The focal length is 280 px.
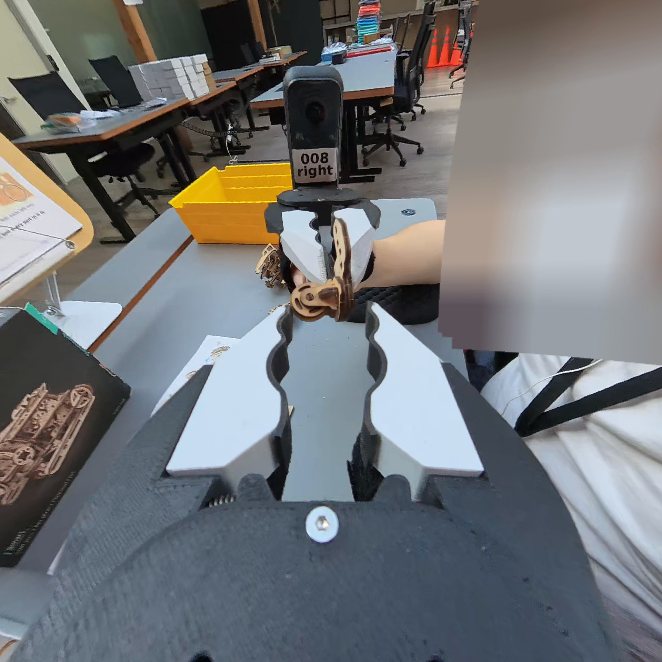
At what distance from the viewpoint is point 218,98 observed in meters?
3.067

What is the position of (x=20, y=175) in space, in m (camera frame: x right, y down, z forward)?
(-0.442, -0.222, 0.395)

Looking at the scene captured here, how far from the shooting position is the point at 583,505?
0.257m

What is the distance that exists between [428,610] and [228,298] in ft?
1.745

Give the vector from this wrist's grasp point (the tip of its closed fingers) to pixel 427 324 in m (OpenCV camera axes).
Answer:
(0.149, 0.004, 0.276)

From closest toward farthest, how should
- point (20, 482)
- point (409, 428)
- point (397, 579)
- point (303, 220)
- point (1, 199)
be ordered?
point (397, 579) < point (409, 428) < point (303, 220) < point (20, 482) < point (1, 199)

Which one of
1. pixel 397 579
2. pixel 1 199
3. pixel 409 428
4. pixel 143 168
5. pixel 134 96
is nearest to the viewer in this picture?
pixel 397 579

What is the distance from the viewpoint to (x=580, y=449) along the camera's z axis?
26.6cm

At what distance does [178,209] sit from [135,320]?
260 millimetres

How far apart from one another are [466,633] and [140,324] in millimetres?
585

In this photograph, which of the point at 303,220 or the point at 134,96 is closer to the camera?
the point at 303,220

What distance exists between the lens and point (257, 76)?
4.138 meters

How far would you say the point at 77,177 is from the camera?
153.94 inches

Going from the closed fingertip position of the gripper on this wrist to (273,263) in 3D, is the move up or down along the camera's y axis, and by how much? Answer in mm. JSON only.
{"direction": "up", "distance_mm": 108}

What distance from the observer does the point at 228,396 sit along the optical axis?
0.082m

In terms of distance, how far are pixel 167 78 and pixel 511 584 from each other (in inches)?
143.31

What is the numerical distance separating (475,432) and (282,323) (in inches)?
3.13

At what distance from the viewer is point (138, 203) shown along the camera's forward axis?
2.953m

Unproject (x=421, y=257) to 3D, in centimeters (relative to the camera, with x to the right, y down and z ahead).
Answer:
(12.9, -10.4, 39.5)

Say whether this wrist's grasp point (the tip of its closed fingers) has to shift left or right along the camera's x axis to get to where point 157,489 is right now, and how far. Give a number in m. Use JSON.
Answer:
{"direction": "left", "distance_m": 0.037}

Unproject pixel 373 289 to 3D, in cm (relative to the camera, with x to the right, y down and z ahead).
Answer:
(7.2, -7.1, 47.1)

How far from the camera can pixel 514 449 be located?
0.218 feet

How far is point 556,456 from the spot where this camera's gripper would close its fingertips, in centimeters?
30.3

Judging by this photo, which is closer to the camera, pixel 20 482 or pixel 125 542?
pixel 125 542

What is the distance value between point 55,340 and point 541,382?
542 millimetres

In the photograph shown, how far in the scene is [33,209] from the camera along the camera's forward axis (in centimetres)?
40.0

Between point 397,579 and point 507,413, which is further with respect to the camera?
point 507,413
